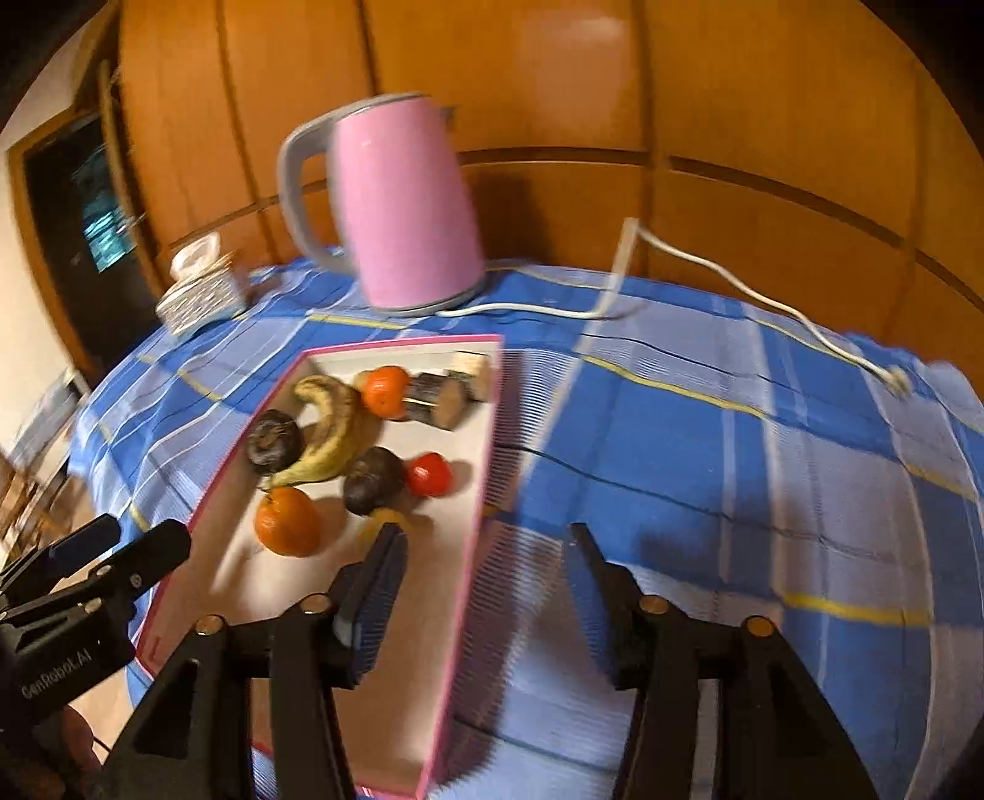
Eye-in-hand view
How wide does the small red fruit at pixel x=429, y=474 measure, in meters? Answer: 0.026
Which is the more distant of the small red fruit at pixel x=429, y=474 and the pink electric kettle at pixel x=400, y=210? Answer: pink electric kettle
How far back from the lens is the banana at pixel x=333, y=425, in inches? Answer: 9.5
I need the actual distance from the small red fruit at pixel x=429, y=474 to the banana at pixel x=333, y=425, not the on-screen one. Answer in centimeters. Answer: 8.3
